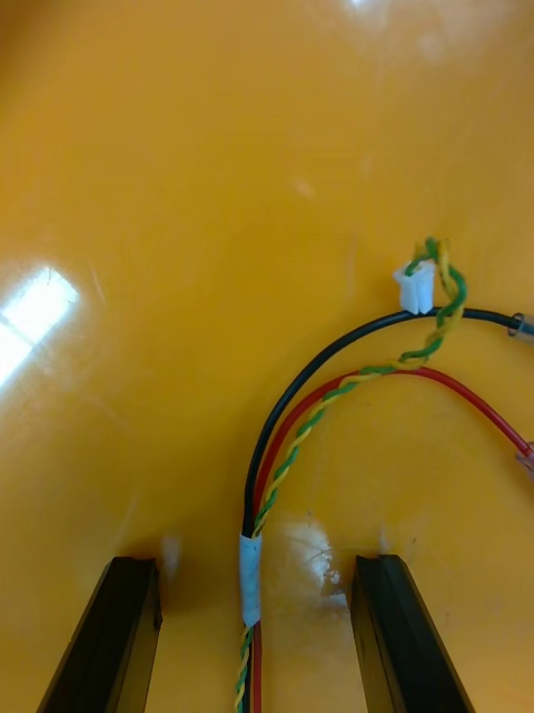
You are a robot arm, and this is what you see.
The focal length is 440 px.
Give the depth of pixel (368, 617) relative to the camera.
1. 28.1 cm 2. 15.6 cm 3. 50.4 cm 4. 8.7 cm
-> 4.
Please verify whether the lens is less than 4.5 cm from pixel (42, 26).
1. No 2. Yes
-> 1.
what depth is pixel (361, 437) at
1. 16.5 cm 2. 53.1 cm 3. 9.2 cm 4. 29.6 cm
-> 3.
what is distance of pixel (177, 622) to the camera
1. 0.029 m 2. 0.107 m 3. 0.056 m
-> 2.
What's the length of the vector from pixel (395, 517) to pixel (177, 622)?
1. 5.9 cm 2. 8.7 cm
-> 1.
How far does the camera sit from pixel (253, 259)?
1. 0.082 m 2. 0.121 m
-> 1.
